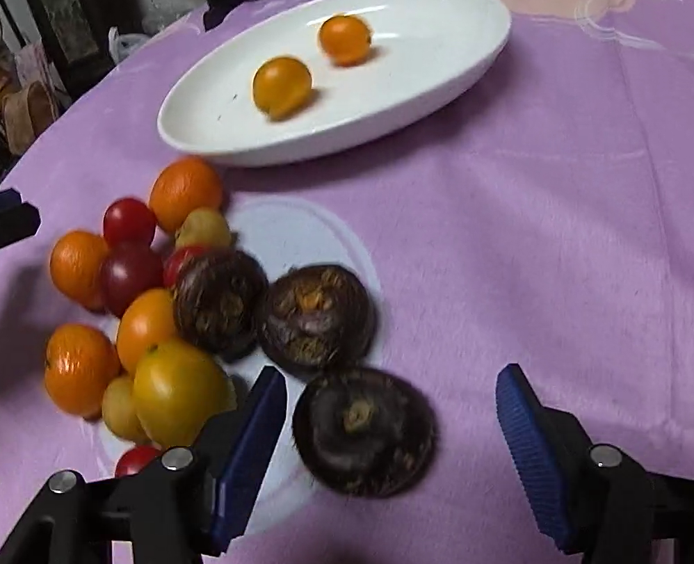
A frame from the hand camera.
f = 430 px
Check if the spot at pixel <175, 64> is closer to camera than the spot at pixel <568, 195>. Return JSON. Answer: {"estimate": false}
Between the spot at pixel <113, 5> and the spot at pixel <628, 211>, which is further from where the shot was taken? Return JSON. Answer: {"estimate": "spot at pixel <113, 5>"}
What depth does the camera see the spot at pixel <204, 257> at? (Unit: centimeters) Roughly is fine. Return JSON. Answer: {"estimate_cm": 16}
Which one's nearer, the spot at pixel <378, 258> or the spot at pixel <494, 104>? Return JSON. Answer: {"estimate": "spot at pixel <378, 258>"}
